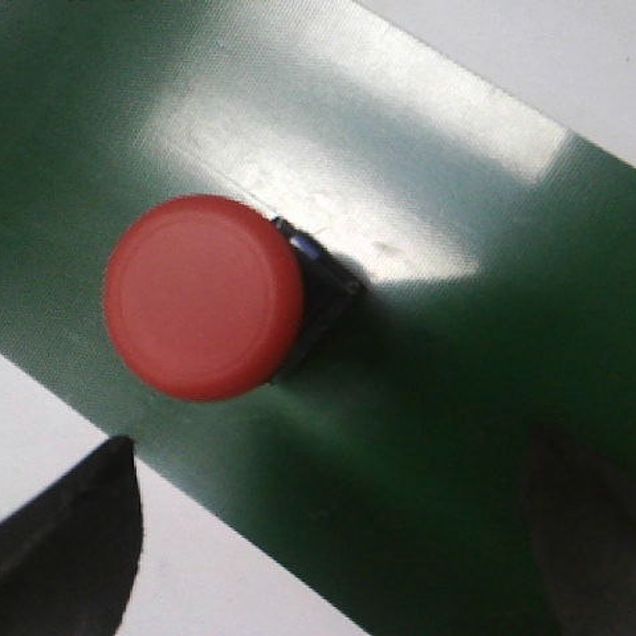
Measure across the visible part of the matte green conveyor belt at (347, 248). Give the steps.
Physical span ~ 14.4 cm
Edge pixels: (199, 500), (455, 66)
Span in the image = sqrt((455 - 199)**2 + (500 - 66)**2) = 504 px
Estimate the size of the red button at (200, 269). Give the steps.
Physical span ~ 3.2 cm
Edge pixels: (193, 196), (213, 399)
Span in the image = sqrt((213 - 193)**2 + (399 - 196)**2) = 204 px
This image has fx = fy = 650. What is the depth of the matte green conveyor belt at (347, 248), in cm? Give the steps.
Distance = focal length * physical span / span in the image = 650 * 14.4 / 504 = 18.6 cm
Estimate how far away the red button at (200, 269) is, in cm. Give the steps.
Distance = focal length * physical span / span in the image = 650 * 3.2 / 204 = 10.2 cm
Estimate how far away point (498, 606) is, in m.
0.18
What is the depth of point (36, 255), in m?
0.20
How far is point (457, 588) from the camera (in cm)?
18.1
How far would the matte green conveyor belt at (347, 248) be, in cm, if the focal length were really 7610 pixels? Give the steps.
Distance = focal length * physical span / span in the image = 7610 * 14.4 / 504 = 217.4 cm
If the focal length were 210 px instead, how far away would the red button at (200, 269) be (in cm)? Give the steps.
Distance = focal length * physical span / span in the image = 210 * 3.2 / 204 = 3.3 cm
